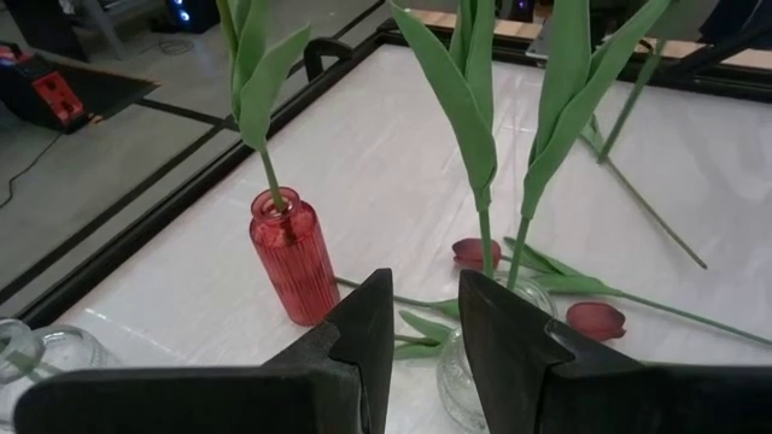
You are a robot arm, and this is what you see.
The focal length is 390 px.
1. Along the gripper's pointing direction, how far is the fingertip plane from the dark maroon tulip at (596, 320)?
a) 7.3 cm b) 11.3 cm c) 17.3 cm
c
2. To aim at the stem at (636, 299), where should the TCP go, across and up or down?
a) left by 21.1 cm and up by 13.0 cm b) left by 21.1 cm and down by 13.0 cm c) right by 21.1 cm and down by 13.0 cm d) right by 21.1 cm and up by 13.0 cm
c
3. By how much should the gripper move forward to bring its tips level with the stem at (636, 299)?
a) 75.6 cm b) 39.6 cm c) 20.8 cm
c
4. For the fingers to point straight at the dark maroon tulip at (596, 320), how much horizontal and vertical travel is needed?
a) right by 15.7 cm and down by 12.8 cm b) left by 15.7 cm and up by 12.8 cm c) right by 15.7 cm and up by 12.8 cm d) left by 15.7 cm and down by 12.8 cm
a
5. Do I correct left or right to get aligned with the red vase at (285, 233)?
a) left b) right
a
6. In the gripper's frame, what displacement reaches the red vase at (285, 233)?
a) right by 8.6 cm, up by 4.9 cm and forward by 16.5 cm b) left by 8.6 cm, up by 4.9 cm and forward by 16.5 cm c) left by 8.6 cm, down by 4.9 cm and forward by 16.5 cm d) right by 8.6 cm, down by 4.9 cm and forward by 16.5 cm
c
